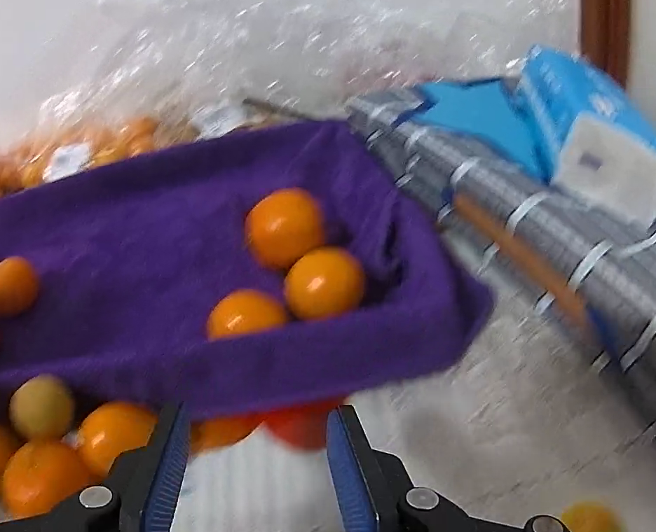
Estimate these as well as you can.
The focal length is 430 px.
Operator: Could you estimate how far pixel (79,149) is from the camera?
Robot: 35.9 cm.
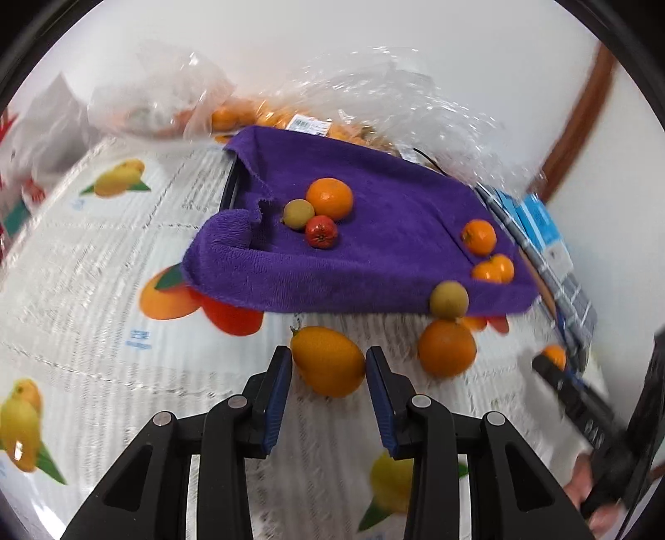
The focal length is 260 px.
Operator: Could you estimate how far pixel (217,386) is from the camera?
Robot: 11.7 cm.
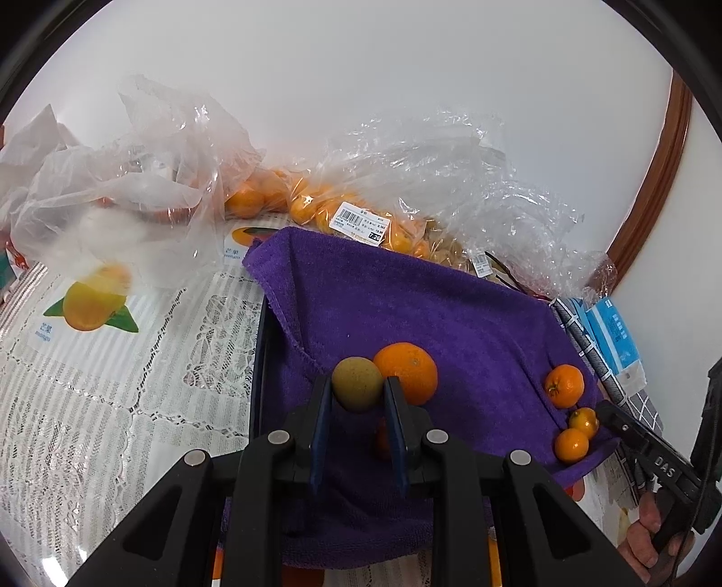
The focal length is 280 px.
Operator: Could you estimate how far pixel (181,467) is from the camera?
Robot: 5.7 cm.
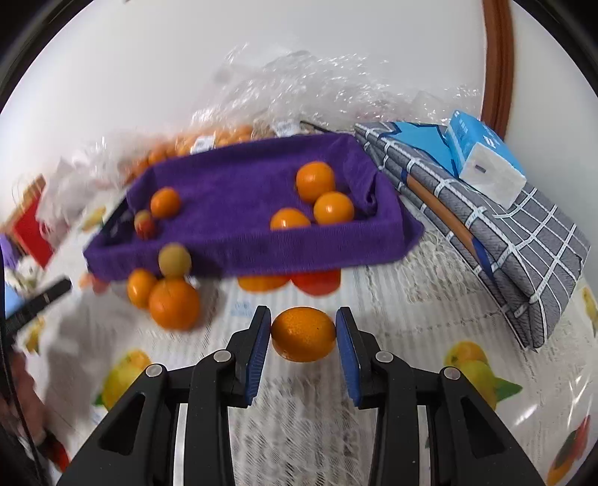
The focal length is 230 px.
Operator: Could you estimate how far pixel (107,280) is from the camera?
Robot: 18.8 cm.
